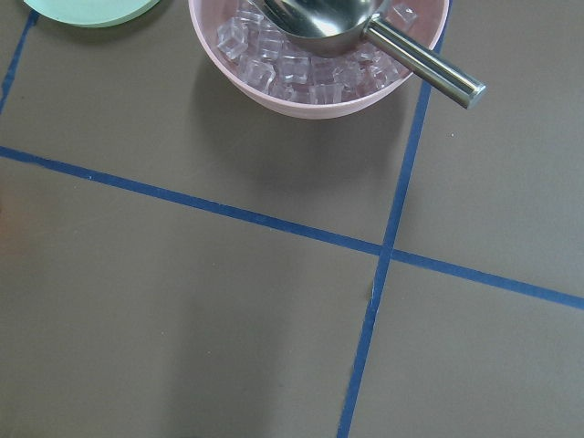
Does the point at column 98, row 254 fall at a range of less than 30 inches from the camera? Yes.
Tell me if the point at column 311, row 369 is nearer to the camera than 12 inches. No.
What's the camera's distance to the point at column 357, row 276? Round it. 16 inches.
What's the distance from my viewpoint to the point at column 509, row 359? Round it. 15 inches.
